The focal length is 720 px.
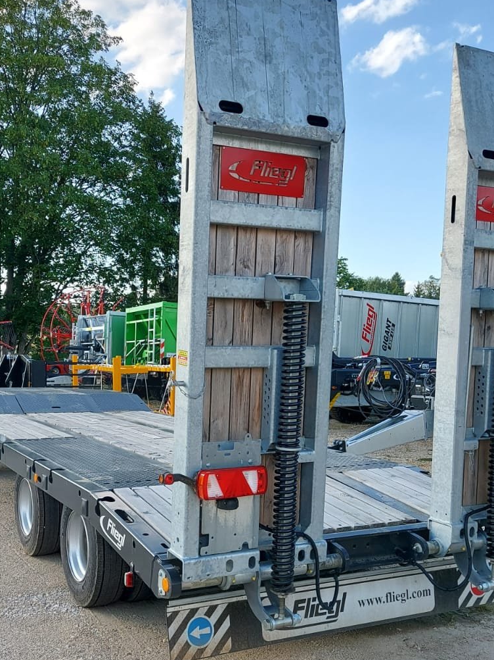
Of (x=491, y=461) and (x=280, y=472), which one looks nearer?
(x=280, y=472)

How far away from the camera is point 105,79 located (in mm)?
22276

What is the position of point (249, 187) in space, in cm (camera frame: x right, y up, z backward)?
(1, 60, -315)

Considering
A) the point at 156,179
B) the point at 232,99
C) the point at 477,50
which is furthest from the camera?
the point at 156,179

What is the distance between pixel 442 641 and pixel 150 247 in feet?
62.4

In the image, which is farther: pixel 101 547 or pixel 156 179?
pixel 156 179

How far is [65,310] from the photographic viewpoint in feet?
69.0

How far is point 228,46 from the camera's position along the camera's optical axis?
305cm

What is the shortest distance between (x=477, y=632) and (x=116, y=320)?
51.3 ft

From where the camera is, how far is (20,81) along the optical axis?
2118 centimetres

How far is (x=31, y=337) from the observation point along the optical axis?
21320 mm

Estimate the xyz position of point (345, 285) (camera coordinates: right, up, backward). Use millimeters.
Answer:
(6503, 2856, -48819)

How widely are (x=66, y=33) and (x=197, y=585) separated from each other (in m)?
22.3

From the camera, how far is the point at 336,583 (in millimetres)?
3458

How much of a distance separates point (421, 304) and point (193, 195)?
1669cm

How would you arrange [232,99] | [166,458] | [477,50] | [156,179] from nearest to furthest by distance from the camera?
[232,99], [477,50], [166,458], [156,179]

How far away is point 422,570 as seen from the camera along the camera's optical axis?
3760 mm

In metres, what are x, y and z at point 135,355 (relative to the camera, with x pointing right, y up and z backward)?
(-2.84, -0.64, -18.30)

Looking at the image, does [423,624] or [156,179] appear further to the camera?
[156,179]

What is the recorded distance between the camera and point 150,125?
2329 centimetres

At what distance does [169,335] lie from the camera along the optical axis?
16.8m

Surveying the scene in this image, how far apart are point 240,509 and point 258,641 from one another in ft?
2.57

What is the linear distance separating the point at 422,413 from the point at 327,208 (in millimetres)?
1831
